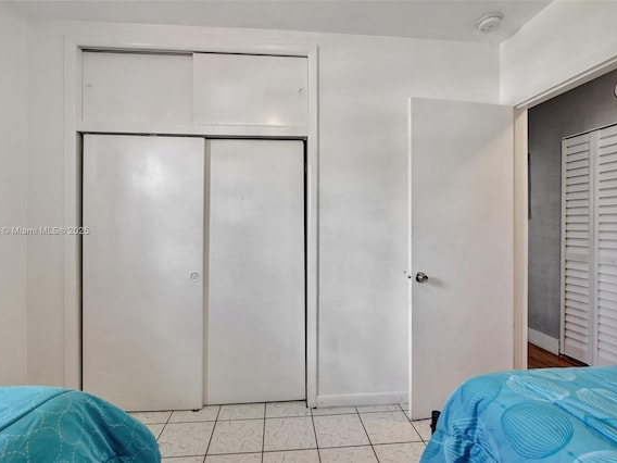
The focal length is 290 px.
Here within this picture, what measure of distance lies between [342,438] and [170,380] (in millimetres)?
1130

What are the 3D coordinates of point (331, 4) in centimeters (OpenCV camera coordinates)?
(13, -130, 164)

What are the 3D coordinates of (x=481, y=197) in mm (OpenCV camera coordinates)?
(1093, -217, 1855)

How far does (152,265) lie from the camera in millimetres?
1806

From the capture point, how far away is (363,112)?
1.93m

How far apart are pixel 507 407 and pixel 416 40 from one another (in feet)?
6.94

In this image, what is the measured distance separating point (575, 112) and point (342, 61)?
84.4 inches

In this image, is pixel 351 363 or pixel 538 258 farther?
pixel 538 258

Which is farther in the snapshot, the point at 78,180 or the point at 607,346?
the point at 607,346

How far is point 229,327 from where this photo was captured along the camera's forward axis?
1.89 meters

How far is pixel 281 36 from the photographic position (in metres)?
1.84

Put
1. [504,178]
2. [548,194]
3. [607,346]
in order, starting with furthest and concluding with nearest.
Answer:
1. [548,194]
2. [607,346]
3. [504,178]

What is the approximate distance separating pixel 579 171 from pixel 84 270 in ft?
12.6

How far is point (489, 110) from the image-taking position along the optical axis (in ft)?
6.11

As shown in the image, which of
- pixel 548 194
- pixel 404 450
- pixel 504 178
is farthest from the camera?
pixel 548 194

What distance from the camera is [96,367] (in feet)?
5.83

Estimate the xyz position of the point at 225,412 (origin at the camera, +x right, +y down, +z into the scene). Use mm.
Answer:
(-544, 1174, 1833)

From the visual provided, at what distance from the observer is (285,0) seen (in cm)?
159

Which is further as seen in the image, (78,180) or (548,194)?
(548,194)

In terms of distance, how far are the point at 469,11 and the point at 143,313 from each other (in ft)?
8.88

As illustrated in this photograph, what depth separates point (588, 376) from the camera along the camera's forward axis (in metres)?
0.92

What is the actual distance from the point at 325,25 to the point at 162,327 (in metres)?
2.19

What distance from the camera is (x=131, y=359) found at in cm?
180
